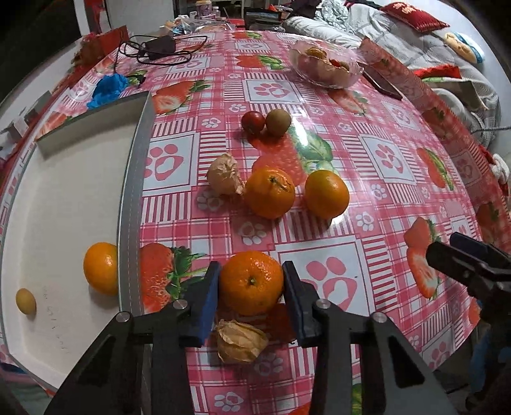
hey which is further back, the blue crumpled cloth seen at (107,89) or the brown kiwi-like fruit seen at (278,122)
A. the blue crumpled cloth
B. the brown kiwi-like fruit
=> A
